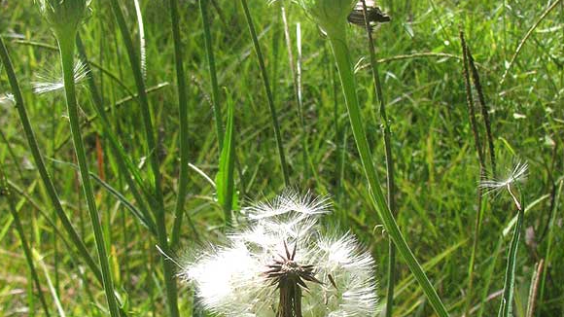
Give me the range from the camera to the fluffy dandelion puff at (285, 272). ~10.2 in
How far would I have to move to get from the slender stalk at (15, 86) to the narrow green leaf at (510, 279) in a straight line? ~4.8 in
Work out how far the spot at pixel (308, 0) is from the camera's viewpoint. ~9.9 in
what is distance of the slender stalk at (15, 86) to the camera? ~11.7 in
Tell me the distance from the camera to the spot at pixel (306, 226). ~11.1 in
